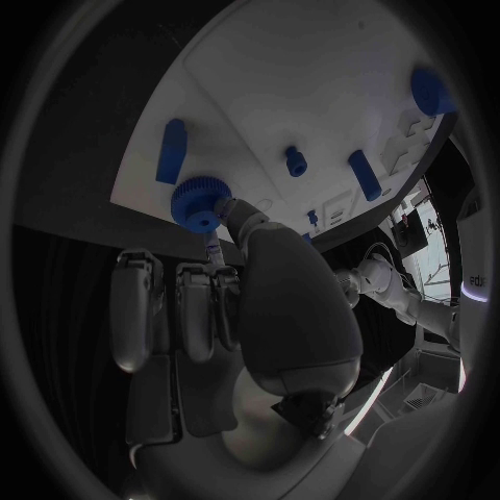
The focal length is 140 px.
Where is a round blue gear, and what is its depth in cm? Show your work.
Location: (193, 202)
Endpoints: (187, 228), (210, 177)
Size in the image = sqrt((210 - 187)^2 + (228 - 177)^2) = 56 px
Physical size: about 4.7 cm
Depth = focal length * physical size / size in the image = 140 * 4.7 / 56 = 11.8 cm
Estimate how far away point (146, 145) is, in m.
0.07
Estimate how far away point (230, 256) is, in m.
0.33
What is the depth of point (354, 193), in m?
0.19
